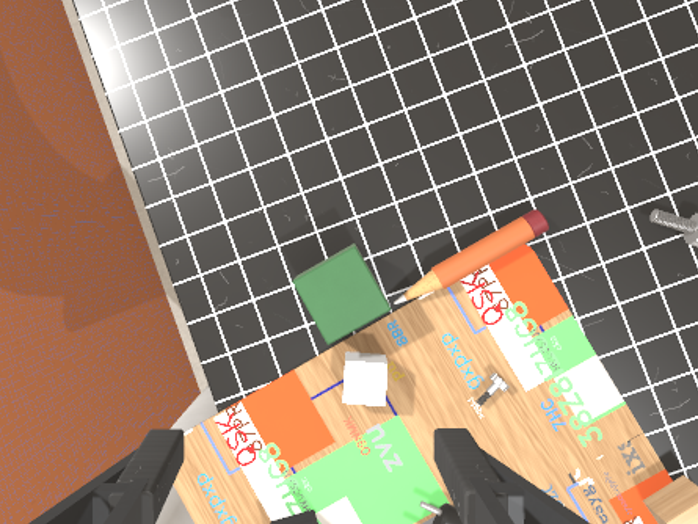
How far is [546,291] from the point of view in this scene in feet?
1.536

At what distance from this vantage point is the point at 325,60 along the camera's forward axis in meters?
0.458

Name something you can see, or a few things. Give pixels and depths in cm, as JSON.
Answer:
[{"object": "bolt", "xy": [493, 389], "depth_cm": 46.3}, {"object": "marker", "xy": [479, 254], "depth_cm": 44.9}, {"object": "cube", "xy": [341, 294], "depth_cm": 42.1}]

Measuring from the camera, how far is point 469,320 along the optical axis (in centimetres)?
47.0

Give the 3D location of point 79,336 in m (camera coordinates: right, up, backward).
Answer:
(-0.378, -0.103, -0.859)

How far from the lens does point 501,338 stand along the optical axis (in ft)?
1.545

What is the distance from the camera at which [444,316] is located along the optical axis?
0.470 m

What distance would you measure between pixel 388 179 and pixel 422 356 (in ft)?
0.441

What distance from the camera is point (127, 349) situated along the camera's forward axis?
1.006 meters

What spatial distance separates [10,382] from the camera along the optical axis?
2.216ft

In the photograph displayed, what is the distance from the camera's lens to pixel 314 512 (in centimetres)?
47.7

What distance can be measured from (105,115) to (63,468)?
778 mm

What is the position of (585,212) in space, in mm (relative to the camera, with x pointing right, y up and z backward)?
(175, 38, -466)
